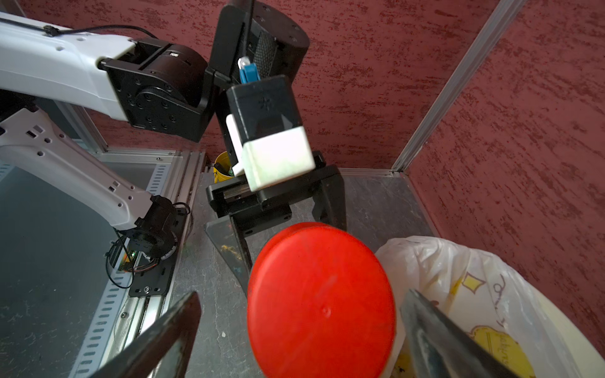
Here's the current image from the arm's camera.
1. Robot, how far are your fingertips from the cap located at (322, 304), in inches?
0.6 in
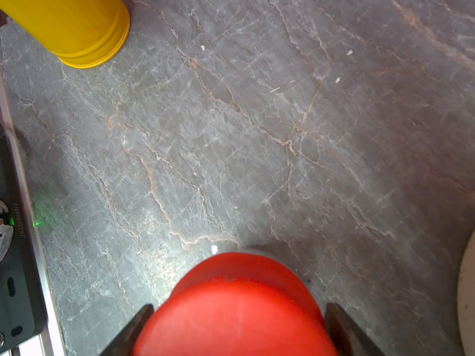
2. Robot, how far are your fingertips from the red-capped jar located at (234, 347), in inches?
1.2 in
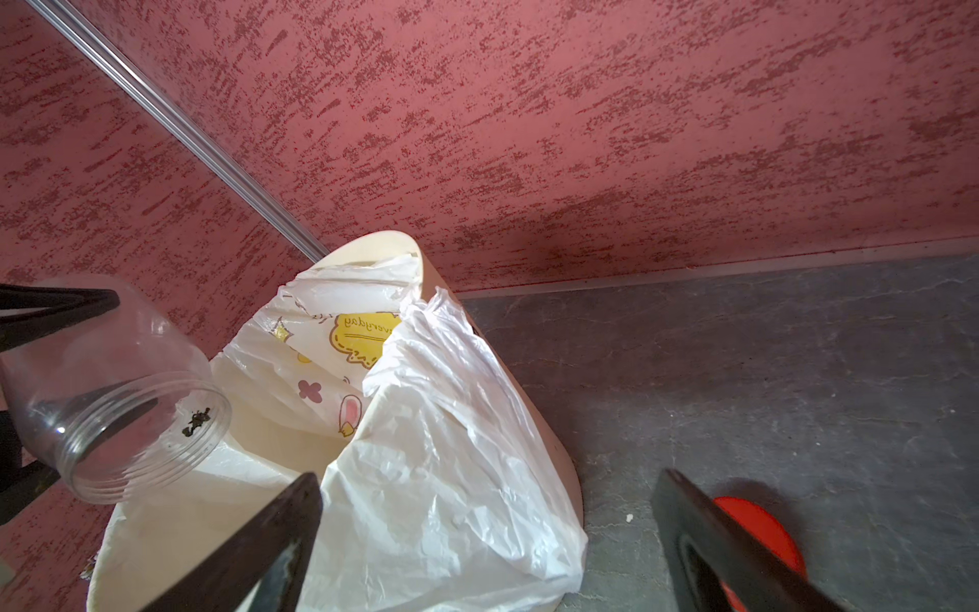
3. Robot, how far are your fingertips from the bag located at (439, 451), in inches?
2.4 in
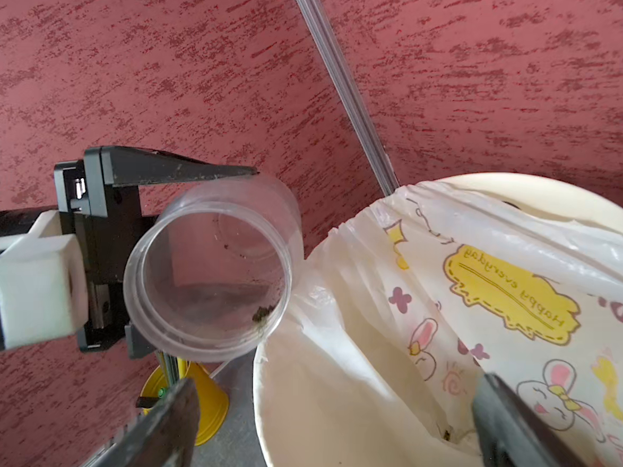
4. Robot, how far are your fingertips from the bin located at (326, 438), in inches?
7.9 in
